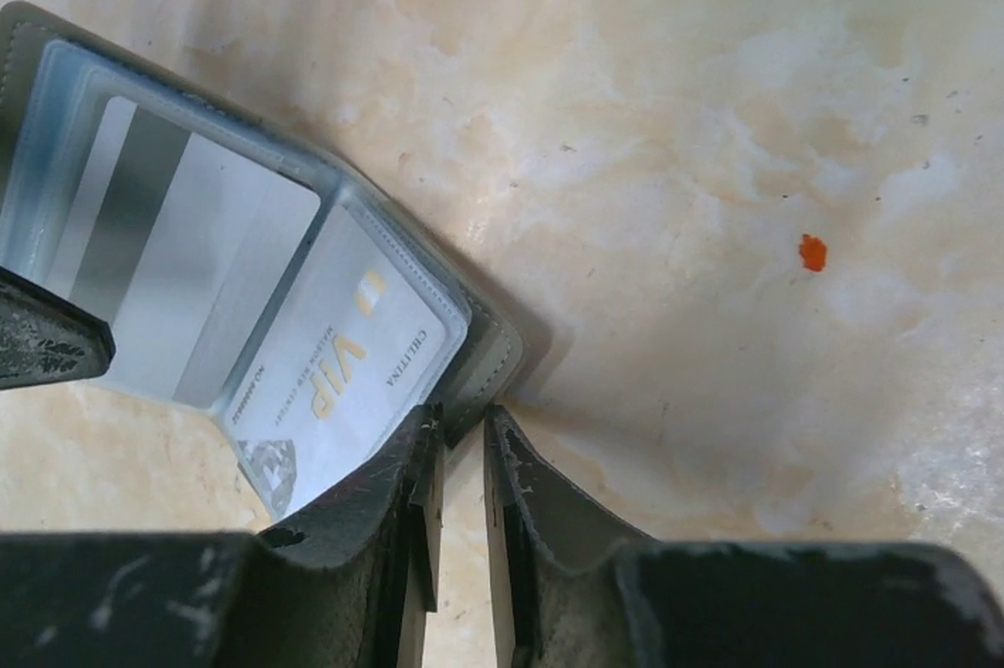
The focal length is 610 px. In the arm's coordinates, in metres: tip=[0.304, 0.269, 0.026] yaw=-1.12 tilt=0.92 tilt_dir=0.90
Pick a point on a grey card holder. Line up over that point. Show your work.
Grey card holder: at (61, 72)
Spot straight below the gripper: (468, 413)
Error right in the picture ≈ -0.077 m
Error up in the picture ≈ 0.080 m
Picture right, in the arm's axes = (cos(yaw), sin(yaw)) = (cos(-1.12), sin(-1.12)) = (0.436, -0.900)
Picture up, in the arm's axes = (-sin(yaw), cos(yaw)) = (0.900, 0.436)
Move = error right · picture right + error up · picture up = -0.077 · (0.436, -0.900) + 0.080 · (0.900, 0.436) = (0.038, 0.104) m
New position = tip + move = (0.304, 0.269) + (0.038, 0.104) = (0.342, 0.373) m
Length of the move = √(0.038² + 0.104²) = 0.111 m
Lined up before moving (within 0.02 m)? 0.111 ≥ 0.02, so no
